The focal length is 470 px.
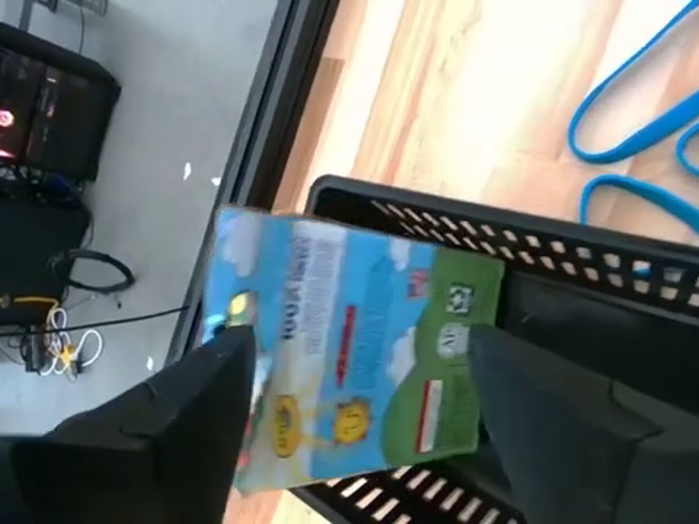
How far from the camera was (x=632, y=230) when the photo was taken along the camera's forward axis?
16.3 cm

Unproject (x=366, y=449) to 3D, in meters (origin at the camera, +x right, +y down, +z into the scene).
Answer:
(0.005, 0.055, 0.137)

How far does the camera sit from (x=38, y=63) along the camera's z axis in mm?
1737

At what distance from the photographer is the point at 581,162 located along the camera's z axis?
0.174 meters

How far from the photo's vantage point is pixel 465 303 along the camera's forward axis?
160mm

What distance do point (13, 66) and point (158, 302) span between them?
3.444ft

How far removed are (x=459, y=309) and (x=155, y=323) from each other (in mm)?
1686

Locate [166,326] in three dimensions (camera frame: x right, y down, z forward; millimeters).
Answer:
(-645, 228, 1619)

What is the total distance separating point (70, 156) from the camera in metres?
1.942

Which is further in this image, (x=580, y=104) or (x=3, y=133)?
(x=3, y=133)

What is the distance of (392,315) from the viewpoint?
0.139m

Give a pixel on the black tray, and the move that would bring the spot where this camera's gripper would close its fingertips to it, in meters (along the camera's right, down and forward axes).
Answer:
(552, 249), offset (0.055, -0.024, 0.031)

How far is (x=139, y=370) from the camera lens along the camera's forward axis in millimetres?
1686

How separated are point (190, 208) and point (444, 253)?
1.587 metres

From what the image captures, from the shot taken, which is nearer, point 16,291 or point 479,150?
point 479,150

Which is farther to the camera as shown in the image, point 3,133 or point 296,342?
point 3,133

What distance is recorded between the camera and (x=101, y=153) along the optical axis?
6.597ft

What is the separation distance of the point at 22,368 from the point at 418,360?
107.74 inches
